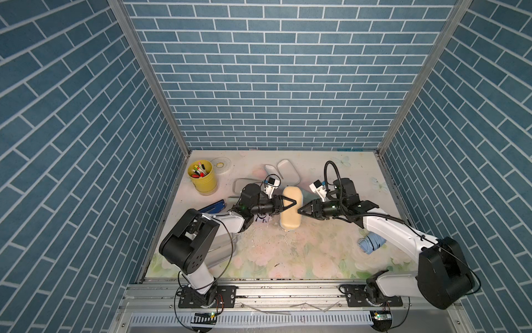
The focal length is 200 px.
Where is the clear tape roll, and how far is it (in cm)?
(220, 165), 116.5 cm
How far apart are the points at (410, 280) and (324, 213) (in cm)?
30.2
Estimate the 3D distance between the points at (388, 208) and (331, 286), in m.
0.480
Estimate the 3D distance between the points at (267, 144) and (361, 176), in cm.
57.0
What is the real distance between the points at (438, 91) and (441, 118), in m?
0.116
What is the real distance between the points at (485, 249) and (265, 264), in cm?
74.5
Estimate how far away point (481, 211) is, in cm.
66.5
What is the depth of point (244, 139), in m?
1.206
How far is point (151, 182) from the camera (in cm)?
92.8
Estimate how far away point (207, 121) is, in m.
1.112
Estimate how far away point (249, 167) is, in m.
1.154
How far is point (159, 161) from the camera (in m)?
0.990
